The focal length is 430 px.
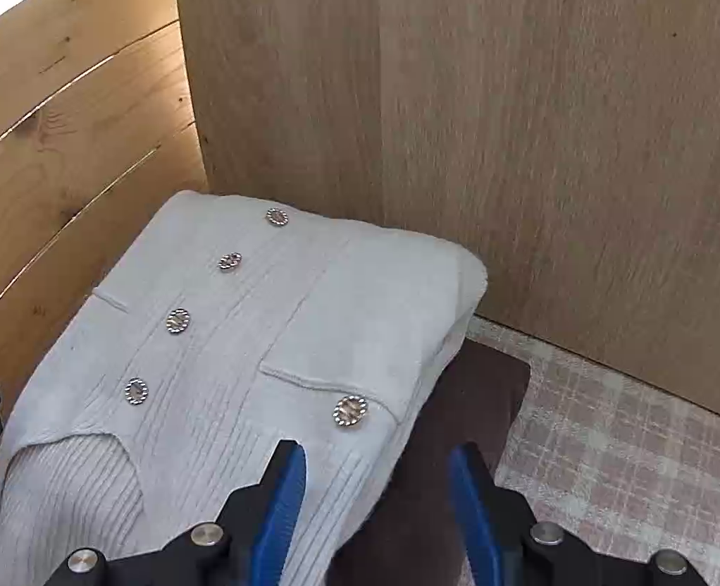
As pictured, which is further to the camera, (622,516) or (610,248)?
(610,248)

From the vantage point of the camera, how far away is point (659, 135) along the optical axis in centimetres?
14.5

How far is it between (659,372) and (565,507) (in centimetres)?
9.4

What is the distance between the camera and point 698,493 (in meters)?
0.15

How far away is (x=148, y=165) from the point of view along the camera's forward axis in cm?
32.3

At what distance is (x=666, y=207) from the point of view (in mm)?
159

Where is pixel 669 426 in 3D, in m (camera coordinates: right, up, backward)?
(0.165, -0.067, -0.180)

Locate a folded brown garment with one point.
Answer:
(433,504)

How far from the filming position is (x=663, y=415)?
18.5 centimetres

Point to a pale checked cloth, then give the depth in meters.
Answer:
(694,539), 0.138 meters

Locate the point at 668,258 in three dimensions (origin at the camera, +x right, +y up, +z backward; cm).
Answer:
(14.7, 2.0, -16.9)

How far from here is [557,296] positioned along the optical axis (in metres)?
0.22

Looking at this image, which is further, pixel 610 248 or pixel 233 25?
pixel 233 25

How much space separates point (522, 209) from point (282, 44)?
182mm

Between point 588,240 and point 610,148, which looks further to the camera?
point 588,240

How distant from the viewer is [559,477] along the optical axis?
17.9cm

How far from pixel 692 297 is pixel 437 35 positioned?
7.10 inches

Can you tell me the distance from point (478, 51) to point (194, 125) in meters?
0.26

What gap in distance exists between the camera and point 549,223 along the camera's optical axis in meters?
0.20
